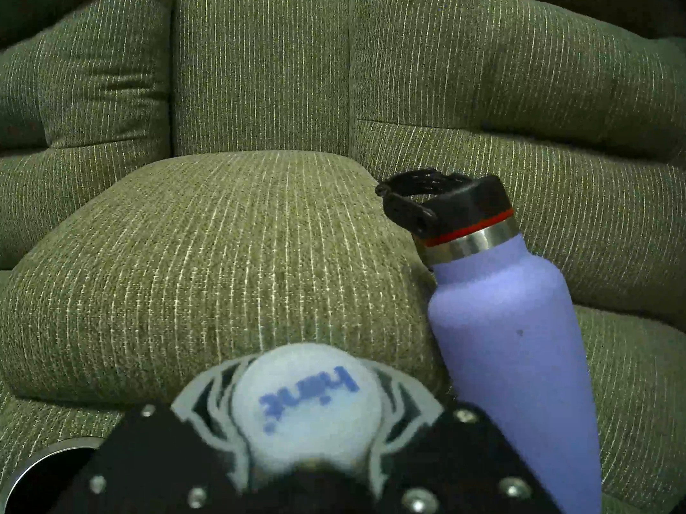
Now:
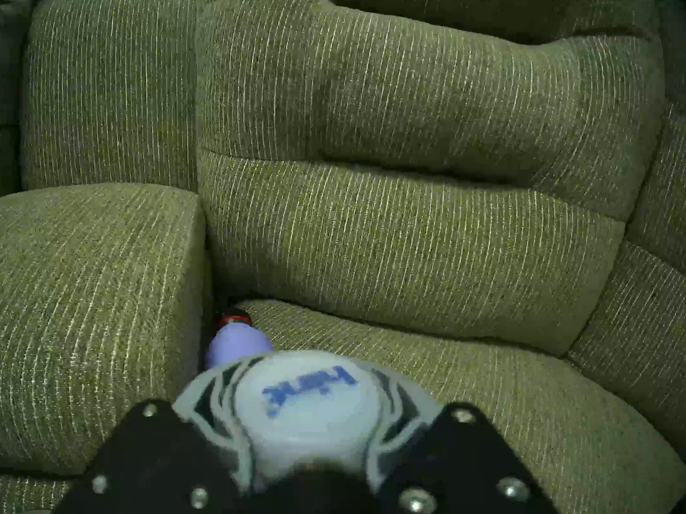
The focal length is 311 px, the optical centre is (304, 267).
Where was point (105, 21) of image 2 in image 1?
[260, 0]
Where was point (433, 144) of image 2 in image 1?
[592, 116]
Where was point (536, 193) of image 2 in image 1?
[674, 167]
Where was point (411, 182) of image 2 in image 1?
[570, 152]
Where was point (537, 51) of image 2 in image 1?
[658, 45]
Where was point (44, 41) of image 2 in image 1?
[197, 15]
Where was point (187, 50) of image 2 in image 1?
[339, 30]
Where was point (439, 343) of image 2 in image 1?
[597, 312]
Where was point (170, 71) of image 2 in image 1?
[325, 49]
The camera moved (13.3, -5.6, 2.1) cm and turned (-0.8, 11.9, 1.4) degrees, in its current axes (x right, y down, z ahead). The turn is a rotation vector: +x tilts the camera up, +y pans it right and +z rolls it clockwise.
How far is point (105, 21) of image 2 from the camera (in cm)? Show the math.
In image 1: (260, 0)
Lens distortion: too large to triangulate
Estimated depth ≈ 38.8 cm
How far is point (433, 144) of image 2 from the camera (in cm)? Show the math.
In image 1: (592, 116)
Lens distortion: too large to triangulate
Estimated depth ≈ 36.4 cm
